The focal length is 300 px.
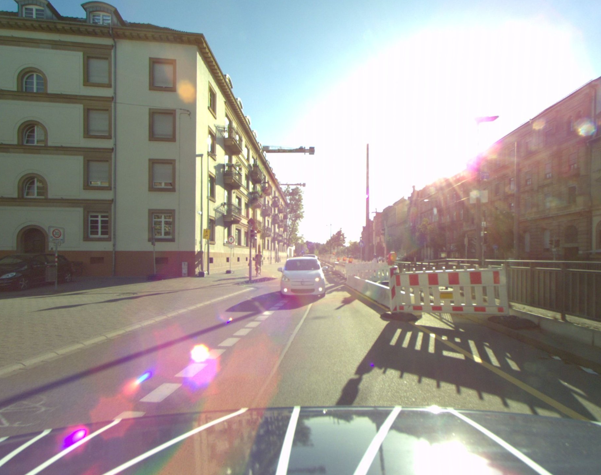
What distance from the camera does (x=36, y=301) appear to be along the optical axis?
34.5 ft

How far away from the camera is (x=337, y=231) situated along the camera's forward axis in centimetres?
5927

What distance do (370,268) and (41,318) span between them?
12668 millimetres

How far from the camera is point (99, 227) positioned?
60.6 feet

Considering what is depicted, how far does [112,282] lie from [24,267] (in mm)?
3753

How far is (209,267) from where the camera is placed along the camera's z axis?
800 inches

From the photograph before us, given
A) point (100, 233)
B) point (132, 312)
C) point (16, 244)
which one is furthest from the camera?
point (100, 233)

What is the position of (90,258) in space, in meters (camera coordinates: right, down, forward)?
(-12.91, 1.29, 18.08)

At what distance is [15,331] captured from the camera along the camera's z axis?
6498 millimetres

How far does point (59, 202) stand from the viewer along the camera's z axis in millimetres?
18025

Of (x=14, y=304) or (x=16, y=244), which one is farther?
(x=16, y=244)

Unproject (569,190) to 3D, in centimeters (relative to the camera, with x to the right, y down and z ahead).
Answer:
(3002, -517, 3424)

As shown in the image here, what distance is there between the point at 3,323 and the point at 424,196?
266ft

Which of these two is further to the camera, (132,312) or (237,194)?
(237,194)

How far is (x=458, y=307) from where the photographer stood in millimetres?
7956

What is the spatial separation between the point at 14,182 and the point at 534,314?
2510 cm

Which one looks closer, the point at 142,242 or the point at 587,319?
the point at 587,319

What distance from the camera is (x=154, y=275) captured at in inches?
725

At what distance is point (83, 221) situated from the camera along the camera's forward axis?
18140 millimetres

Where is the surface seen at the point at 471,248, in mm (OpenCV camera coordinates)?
(31113, 2046, 54744)

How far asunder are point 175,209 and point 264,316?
1334 centimetres

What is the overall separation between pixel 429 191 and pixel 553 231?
4676 cm

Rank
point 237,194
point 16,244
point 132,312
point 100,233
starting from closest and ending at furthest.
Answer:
point 132,312 < point 16,244 < point 100,233 < point 237,194
